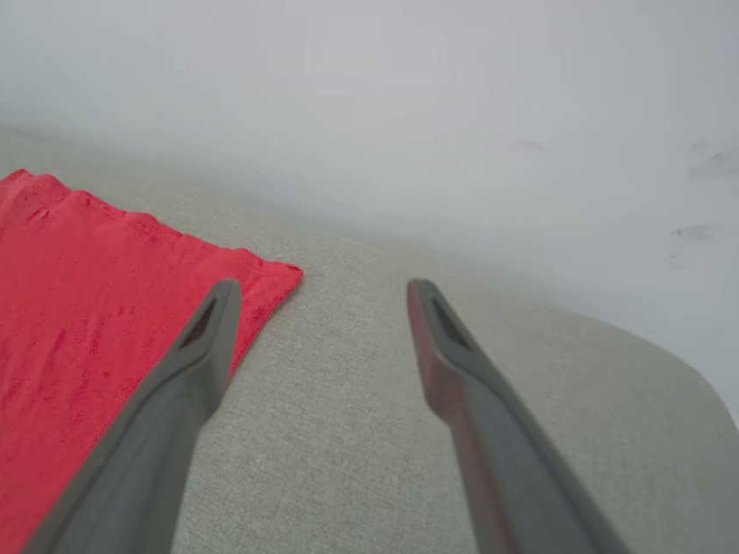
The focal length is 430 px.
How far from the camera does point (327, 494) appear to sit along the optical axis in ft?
0.839

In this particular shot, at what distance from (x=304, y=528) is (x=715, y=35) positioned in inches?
20.00

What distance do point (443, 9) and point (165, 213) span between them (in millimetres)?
344

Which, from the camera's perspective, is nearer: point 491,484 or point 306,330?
point 491,484

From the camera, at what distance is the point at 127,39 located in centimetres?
51.4

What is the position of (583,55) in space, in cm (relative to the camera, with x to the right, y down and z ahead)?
(20.3, -21.1, 41.6)

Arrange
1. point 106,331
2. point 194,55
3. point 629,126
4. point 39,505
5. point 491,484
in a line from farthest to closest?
point 194,55, point 629,126, point 106,331, point 39,505, point 491,484

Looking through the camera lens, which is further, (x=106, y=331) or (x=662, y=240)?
(x=662, y=240)

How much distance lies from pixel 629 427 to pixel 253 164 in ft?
1.720

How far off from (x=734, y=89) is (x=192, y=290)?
515 mm

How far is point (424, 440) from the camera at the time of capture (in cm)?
29.1

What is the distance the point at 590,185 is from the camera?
19.52 inches

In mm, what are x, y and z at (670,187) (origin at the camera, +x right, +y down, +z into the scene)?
(318, -95, 476)

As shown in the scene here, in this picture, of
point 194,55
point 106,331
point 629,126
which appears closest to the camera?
point 106,331

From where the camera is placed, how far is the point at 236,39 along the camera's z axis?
483mm

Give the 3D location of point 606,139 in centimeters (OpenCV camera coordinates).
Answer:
(24.5, -14.4, 45.9)

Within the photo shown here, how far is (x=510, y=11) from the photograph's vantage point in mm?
405

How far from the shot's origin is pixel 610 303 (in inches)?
23.45

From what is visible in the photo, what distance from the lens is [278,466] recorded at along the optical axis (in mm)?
260

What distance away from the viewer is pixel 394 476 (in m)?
0.271

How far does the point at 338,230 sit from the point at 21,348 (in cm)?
43.4

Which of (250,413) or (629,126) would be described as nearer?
(250,413)

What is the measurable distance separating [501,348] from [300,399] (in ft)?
0.567
